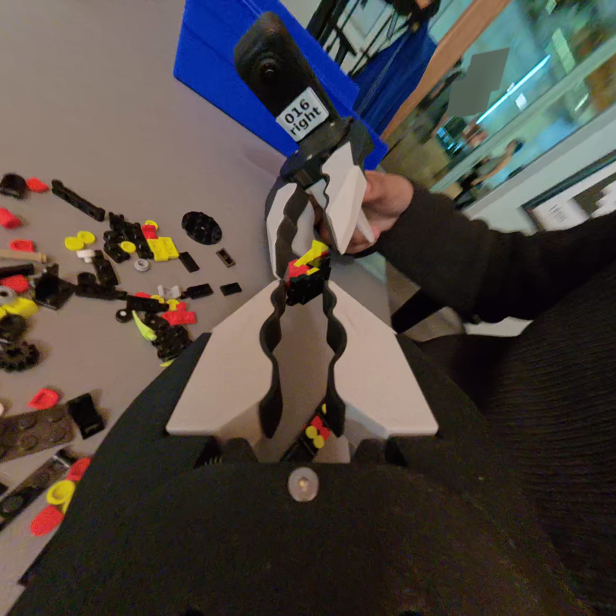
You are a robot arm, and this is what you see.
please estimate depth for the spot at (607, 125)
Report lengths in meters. Roughly 2.072 meters.
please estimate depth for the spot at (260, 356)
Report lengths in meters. Roughly 0.084 meters.
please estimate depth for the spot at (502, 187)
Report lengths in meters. Roughly 2.620 meters.
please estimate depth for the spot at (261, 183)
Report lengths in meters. Roughly 0.308 meters.
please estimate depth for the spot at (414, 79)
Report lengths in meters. Roughly 1.696 meters.
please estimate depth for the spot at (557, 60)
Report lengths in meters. Roughly 3.602 meters.
